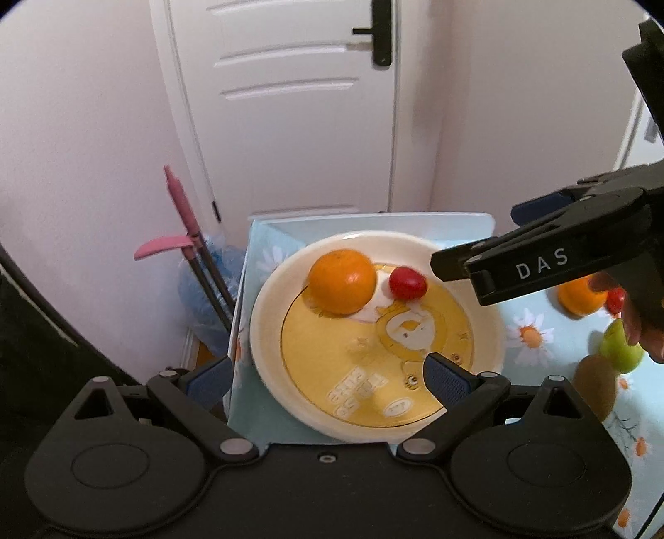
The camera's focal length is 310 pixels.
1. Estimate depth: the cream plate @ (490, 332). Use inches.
That's 9 in.
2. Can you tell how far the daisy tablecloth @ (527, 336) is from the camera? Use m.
It's roughly 0.25 m from the lens.
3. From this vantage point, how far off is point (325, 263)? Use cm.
The depth is 25 cm.
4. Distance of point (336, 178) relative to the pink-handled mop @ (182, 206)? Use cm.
About 92 cm.
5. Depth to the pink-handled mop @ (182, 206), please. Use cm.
Looks like 39 cm.
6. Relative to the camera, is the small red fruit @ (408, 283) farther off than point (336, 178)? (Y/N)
N.
